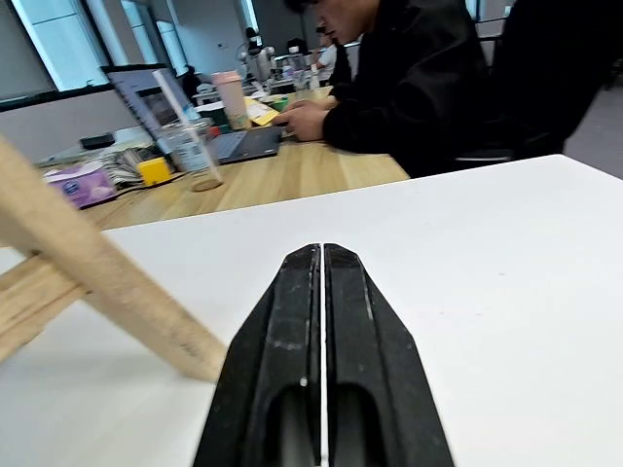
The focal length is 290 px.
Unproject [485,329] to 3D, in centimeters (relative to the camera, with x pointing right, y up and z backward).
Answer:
(11.8, -6.0, -20.9)

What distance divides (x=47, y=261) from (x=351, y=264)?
12.8cm

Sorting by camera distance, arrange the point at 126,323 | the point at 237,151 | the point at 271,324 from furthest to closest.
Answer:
the point at 237,151 → the point at 126,323 → the point at 271,324

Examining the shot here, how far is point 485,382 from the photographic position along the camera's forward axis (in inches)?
6.95

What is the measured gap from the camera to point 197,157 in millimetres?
560

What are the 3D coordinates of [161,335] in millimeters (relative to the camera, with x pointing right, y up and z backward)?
(-84, -49, -159)

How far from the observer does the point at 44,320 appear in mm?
119

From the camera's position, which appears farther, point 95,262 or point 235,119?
point 235,119

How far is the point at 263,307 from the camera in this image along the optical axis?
6.8 centimetres

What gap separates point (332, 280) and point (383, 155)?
1.969 ft

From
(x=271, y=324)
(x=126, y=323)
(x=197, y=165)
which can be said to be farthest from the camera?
(x=197, y=165)

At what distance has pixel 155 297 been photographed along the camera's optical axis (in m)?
0.154

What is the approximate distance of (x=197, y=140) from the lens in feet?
1.788

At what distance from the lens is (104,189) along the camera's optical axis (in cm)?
60.8

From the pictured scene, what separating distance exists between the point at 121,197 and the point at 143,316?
0.634m

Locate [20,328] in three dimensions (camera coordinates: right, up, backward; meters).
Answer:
(-0.114, -0.032, -0.112)

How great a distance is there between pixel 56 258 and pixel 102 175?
2.006ft

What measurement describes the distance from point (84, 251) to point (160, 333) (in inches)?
2.27

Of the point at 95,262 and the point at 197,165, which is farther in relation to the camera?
the point at 197,165

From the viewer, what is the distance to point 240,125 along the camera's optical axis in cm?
105.6

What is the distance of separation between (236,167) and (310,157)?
0.595ft

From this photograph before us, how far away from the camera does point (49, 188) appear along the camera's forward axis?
115mm

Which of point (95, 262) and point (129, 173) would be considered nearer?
point (95, 262)
